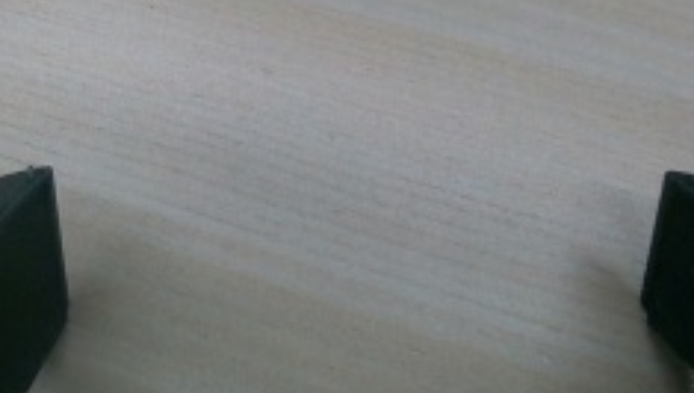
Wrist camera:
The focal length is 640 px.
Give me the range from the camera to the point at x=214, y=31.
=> Roughly 11.9 centimetres from the viewpoint.
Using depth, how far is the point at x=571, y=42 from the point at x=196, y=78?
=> About 7.1 centimetres apart.
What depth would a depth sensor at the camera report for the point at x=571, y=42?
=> The camera is 12.3 centimetres from the point at x=571, y=42.
